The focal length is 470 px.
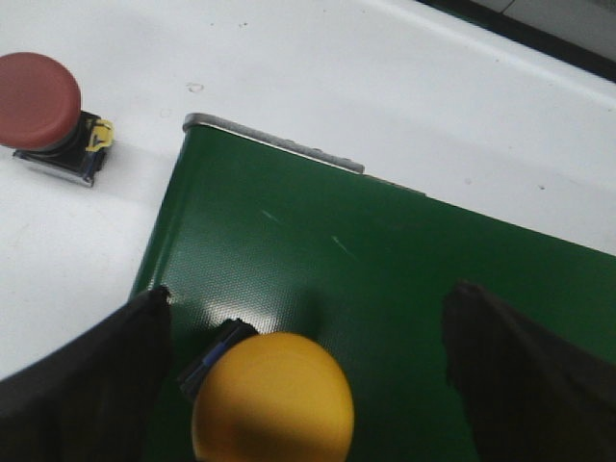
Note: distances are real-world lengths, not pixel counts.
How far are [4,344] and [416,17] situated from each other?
0.310 metres

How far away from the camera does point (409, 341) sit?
200 mm

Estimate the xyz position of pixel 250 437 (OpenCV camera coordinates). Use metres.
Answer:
(-0.013, 0.050, 0.104)

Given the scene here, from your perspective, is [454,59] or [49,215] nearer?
[49,215]

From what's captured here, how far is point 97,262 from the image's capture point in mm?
240

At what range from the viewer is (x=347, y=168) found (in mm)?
210

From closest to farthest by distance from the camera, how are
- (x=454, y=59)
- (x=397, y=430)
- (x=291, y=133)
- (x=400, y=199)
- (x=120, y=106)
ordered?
(x=397, y=430)
(x=400, y=199)
(x=120, y=106)
(x=291, y=133)
(x=454, y=59)

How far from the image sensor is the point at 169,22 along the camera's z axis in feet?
0.922

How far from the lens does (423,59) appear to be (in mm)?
321

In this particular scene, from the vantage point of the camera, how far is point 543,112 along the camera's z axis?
33.6 cm

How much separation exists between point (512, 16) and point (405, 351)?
0.262m

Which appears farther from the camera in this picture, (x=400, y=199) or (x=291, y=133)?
(x=291, y=133)

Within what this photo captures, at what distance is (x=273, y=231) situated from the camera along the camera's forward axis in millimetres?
196

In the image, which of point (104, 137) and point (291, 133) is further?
point (291, 133)

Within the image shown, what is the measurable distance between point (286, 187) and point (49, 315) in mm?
133

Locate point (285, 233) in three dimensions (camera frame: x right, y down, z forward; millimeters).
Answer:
(-10, 10, 197)

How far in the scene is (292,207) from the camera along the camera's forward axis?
20.0 cm

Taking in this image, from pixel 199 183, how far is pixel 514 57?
0.859ft

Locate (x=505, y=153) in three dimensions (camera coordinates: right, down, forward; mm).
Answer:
(133, -38, 320)

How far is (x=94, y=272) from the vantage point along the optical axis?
0.784 ft

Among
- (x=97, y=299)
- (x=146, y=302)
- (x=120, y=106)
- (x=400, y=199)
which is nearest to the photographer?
(x=146, y=302)

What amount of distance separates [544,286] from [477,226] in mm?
42
